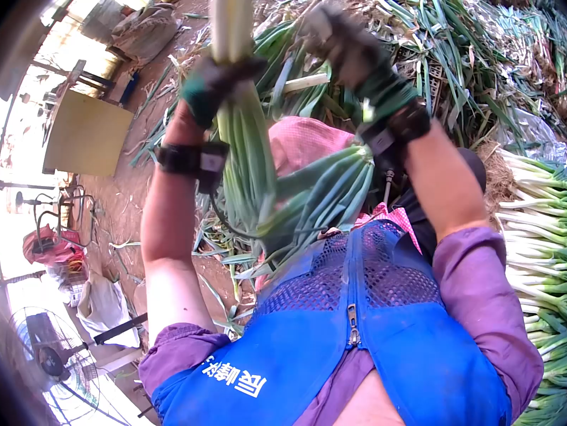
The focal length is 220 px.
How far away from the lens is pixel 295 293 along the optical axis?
0.236 m

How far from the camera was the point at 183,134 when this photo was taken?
0.236 m

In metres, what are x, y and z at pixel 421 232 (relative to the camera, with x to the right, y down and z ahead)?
(0.301, 0.041, 0.407)

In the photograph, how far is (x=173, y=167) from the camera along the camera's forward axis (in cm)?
24.2

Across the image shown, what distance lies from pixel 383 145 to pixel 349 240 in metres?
0.186

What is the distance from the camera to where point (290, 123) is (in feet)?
1.459

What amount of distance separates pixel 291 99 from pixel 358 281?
1.838ft

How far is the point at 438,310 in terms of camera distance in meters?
0.165

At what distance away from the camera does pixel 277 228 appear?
0.413 m

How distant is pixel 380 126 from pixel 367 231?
21.7cm

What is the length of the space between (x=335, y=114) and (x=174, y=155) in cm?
53.7

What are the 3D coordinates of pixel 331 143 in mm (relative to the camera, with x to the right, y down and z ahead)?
(109, -164, 484)

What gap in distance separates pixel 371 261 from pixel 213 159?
0.236m

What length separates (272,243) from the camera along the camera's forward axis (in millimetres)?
412

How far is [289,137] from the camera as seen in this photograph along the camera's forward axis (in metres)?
0.436

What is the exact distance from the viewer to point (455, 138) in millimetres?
704

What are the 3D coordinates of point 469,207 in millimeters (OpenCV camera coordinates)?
(238, -9, 205)
